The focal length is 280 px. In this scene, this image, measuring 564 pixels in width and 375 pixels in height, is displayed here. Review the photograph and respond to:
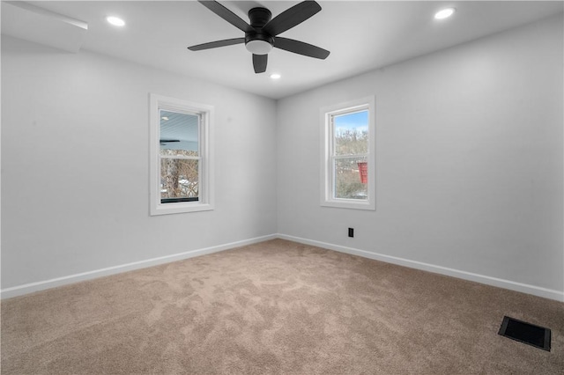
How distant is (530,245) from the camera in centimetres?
269

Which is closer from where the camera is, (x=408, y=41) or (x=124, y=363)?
(x=124, y=363)

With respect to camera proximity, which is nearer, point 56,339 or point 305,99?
point 56,339

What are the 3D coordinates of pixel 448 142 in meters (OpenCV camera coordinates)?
(1.91, -0.52, 3.19)

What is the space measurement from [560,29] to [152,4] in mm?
3633

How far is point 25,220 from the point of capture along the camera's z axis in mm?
2797

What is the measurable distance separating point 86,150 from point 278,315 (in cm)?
277

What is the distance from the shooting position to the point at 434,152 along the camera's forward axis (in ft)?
10.8

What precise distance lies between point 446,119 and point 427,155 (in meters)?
0.45

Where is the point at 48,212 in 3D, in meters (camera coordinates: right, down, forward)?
(-2.45, 0.26, 2.93)

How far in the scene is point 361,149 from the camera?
4145mm

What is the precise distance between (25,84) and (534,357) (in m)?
4.80

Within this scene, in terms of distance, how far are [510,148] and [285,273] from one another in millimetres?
2727

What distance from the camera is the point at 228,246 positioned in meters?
4.50

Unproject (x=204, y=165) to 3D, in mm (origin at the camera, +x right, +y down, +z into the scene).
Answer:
(-1206, -334, 4297)

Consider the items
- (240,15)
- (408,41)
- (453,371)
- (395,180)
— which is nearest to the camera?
(453,371)

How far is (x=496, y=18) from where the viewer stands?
2578 millimetres

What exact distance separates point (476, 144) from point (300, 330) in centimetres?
264

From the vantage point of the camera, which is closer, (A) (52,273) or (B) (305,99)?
(A) (52,273)

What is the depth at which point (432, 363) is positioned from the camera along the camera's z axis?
172 centimetres

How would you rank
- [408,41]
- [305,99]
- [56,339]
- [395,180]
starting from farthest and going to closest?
[305,99], [395,180], [408,41], [56,339]

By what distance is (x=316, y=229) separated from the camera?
4.62 metres

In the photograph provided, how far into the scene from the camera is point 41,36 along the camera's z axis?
8.86 feet
